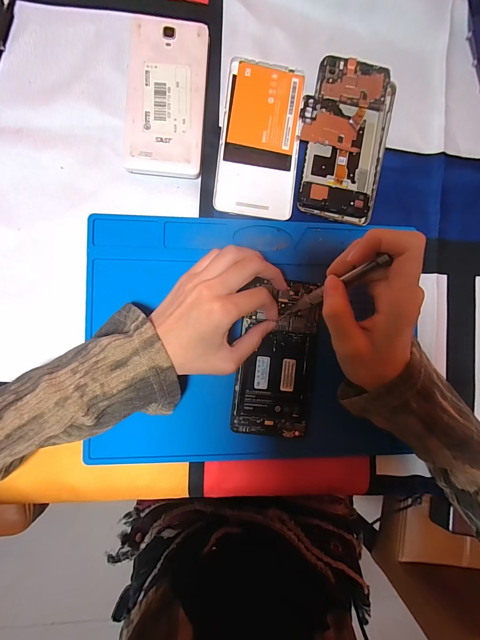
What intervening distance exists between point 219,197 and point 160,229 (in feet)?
0.211

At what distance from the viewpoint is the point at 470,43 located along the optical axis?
30.0cm

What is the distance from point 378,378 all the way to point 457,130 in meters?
0.289

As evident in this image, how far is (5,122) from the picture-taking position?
0.261 m

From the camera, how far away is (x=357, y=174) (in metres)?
0.282

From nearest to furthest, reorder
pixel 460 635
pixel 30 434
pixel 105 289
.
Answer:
pixel 30 434 < pixel 105 289 < pixel 460 635

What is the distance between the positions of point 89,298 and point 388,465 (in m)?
0.333

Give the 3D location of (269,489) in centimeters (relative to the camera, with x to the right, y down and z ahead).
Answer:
(2.9, 16.8, 28.3)

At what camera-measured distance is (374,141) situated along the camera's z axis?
284 mm

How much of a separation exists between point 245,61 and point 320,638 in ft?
2.038

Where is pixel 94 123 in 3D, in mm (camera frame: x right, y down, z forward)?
(-134, -182, 265)

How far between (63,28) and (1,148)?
0.131 meters

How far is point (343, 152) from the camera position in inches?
11.07

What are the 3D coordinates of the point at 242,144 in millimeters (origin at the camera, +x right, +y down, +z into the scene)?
(2, -170, 279)

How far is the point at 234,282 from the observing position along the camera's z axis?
8.63 inches

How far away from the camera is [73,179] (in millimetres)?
267

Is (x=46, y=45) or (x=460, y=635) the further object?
(x=460, y=635)

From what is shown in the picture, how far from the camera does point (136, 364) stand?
22.0 cm

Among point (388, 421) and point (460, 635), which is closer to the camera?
point (388, 421)

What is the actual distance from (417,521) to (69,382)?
0.746m

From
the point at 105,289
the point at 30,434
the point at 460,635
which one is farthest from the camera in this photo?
the point at 460,635

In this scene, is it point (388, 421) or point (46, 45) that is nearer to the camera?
point (388, 421)

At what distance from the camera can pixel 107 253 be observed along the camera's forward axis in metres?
0.267
